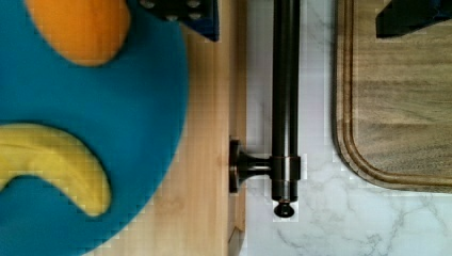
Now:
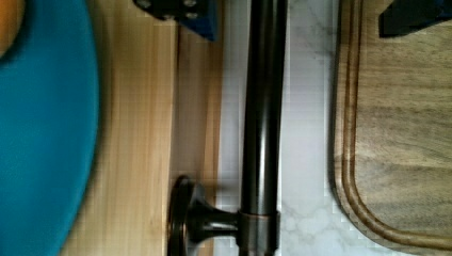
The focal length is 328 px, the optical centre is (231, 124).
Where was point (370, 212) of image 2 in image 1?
[366, 161]
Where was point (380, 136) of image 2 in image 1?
[370, 103]
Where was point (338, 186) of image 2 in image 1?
[340, 142]
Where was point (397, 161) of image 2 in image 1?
[384, 121]
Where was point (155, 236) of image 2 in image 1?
[221, 166]
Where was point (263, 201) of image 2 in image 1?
[288, 147]
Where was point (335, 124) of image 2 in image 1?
[336, 96]
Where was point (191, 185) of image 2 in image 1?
[236, 139]
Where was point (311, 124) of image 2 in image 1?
[318, 98]
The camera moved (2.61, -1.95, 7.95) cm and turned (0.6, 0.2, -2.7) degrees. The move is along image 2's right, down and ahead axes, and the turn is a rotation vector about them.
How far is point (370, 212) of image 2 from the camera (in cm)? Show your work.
In image 1: (366, 161)
Lens distortion: small
With the camera's turn undone = (366, 161) rotated by (-0.6, -0.2, 2.7) degrees = (363, 171)
Shift in y = 171 - 212 = -41 px
Pixels from centre = 171 - 124 = 47 px
Depth = (focal length · move down - pixels from centre · move ahead) / shift = (328 · (-1.95) - 47 · 7.95) / (-41) = (-639.6 - 373.65) / (-41) = -1013.25 / (-41) = 24.7 cm
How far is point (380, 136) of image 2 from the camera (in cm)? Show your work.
In image 1: (370, 103)
Lens distortion: small
With the camera's turn undone = (370, 103) rotated by (-0.6, -0.2, 2.7) degrees = (369, 113)
Shift in y = 113 - 136 = -23 px
Pixels from centre = 113 - 124 = -11 px
Depth = (focal length · move down - pixels from centre · move ahead) / shift = (328 · (-1.95) - (-11) · 7.95) / (-23) = (-639.6 - (-87.45)) / (-23) = -552.15 / (-23) = 24.0 cm
